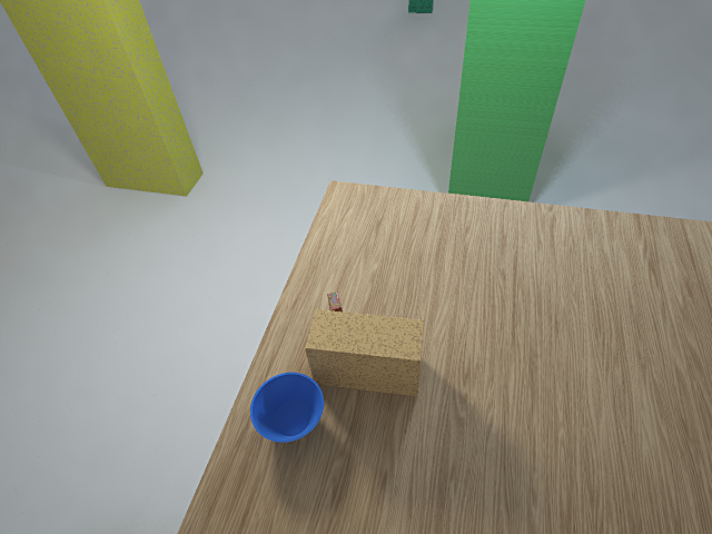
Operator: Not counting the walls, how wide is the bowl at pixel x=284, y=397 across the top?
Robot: 9.3 cm.
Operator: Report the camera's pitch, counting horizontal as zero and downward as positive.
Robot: 48°.
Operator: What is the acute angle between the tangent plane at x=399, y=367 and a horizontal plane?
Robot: 90°.
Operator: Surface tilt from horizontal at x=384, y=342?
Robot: 0°.
